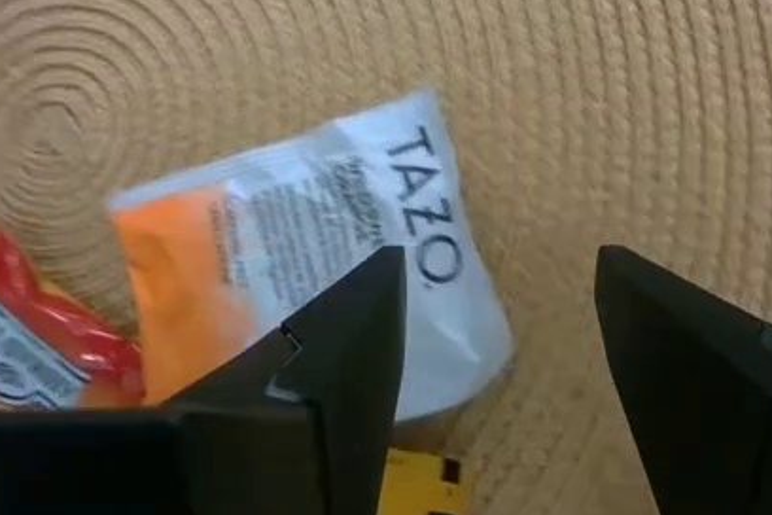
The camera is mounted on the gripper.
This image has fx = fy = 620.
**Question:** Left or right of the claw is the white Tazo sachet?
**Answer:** left

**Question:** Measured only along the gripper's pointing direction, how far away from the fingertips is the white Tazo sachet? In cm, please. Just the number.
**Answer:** 3.1

